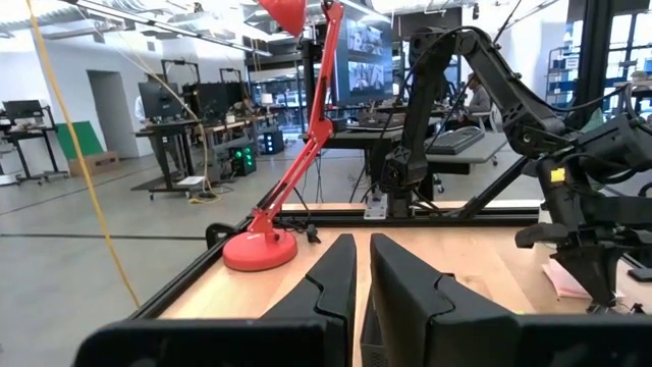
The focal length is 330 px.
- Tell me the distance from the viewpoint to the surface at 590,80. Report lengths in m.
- ~0.587 m
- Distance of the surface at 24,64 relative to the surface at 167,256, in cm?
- ~471.0 cm
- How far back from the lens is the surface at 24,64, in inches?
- ~193.6 in
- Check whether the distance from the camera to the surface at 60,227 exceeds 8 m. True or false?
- false
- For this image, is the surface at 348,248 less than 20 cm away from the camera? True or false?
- true
